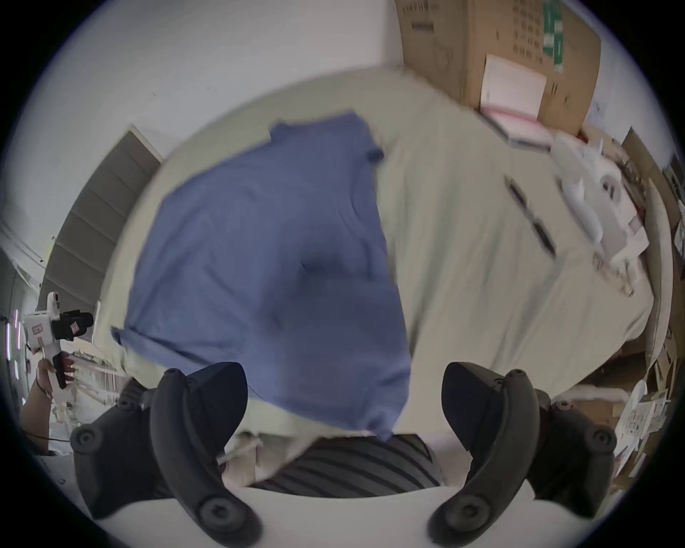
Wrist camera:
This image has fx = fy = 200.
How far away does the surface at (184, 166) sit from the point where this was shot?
54.3 centimeters.
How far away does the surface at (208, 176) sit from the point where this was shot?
42.3 centimeters.
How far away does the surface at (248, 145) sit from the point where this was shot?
42.7 centimeters.
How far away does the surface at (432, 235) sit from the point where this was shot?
23.3 centimeters.
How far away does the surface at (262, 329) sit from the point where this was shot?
23.2 centimeters.
